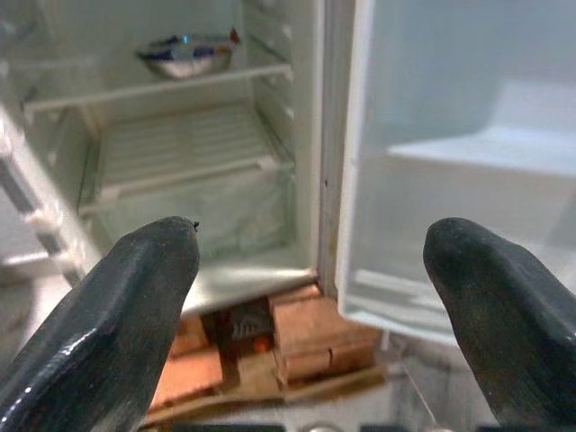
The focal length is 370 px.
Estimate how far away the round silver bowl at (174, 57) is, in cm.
53.5
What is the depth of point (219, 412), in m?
0.809
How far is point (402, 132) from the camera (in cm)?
45.2
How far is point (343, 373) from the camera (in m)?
0.826
